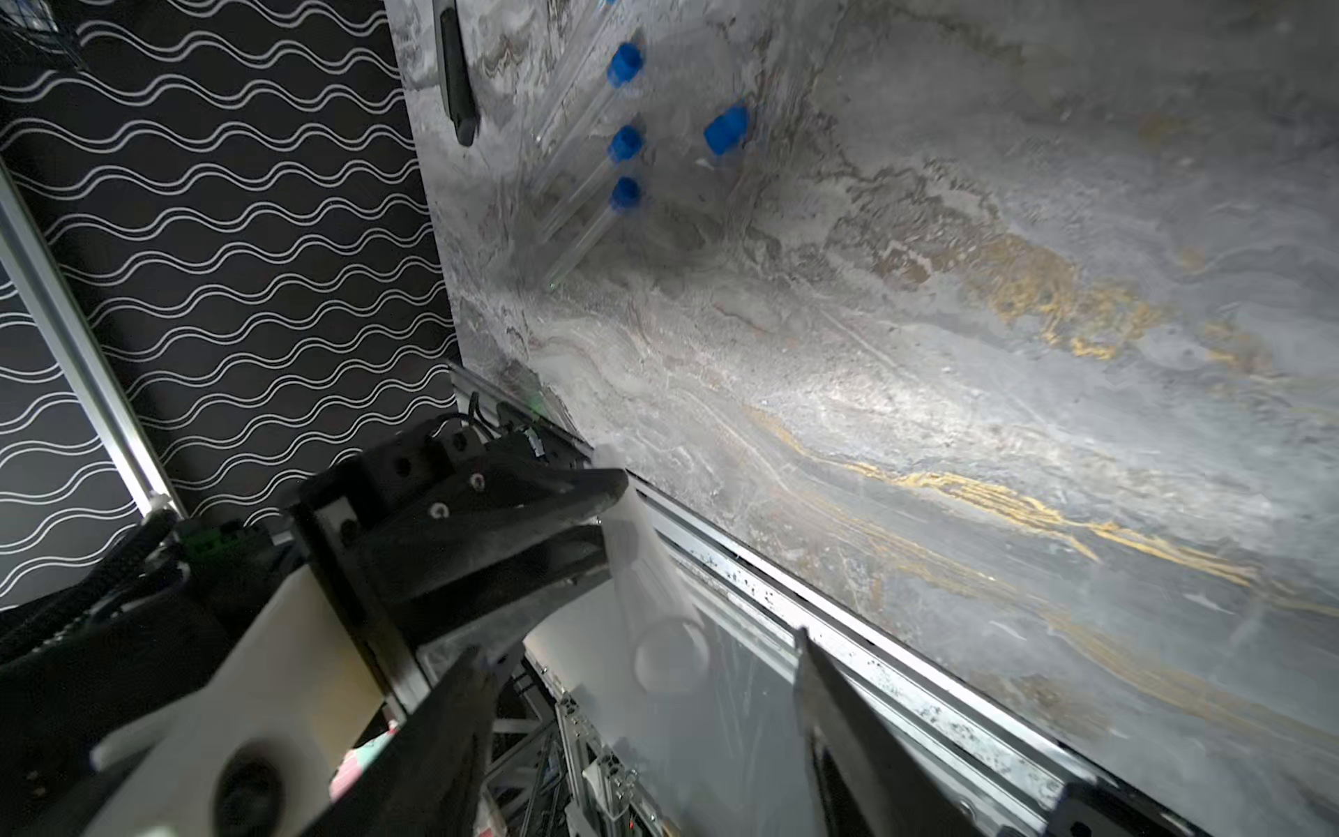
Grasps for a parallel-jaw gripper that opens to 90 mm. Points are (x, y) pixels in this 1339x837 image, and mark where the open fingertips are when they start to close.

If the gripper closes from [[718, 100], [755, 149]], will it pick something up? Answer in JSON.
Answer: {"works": true}

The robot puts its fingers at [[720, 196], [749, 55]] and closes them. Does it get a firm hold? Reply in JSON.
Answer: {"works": true}

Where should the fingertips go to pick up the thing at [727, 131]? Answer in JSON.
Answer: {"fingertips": [[717, 103], [751, 155]]}

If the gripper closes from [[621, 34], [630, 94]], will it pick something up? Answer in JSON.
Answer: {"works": true}

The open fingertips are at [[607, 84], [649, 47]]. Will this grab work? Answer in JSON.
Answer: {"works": true}

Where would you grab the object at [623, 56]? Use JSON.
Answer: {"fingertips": [[612, 102], [644, 26]]}

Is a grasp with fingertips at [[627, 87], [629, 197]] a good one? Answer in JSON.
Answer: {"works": false, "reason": "blocked"}

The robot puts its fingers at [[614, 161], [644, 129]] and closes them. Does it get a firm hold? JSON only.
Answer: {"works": true}

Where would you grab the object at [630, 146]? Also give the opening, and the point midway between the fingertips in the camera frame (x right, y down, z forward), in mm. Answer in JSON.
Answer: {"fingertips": [[605, 168], [655, 118]], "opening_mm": 61, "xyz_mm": [-14, -167, 316]}

